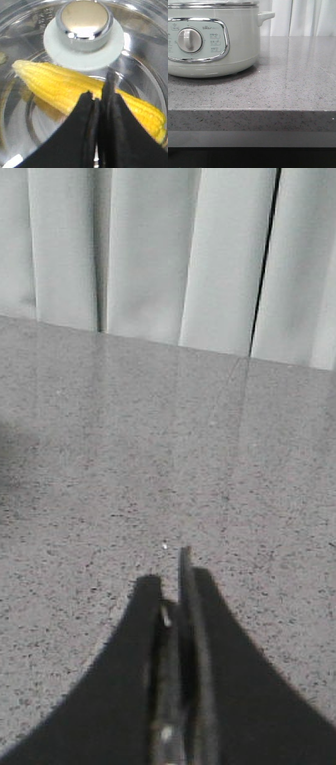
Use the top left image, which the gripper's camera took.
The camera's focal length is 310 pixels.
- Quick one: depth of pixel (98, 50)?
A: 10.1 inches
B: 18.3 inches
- A
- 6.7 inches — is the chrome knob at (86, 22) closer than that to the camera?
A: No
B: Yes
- A
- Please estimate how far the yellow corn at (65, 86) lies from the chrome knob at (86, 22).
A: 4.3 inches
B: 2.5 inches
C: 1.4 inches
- A
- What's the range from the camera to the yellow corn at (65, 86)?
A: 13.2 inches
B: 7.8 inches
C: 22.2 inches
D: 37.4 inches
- A
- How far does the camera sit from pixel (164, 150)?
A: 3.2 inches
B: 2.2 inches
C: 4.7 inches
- A
